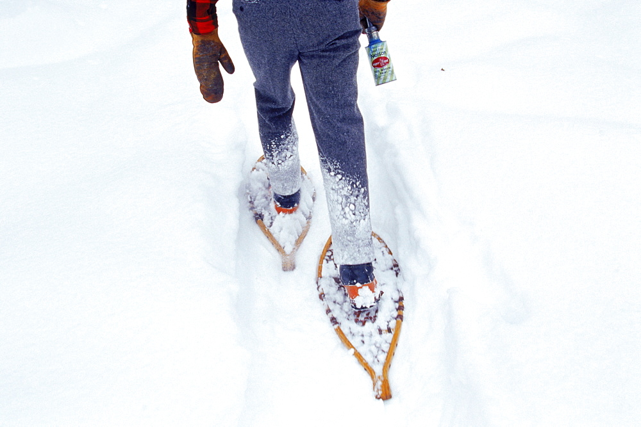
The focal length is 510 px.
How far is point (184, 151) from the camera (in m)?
2.294
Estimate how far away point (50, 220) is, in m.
1.941
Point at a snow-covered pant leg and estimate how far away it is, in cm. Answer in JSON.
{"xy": [341, 144], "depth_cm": 171.8}
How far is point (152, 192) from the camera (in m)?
2.048
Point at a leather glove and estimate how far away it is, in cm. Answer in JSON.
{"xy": [210, 64], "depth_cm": 179.5}
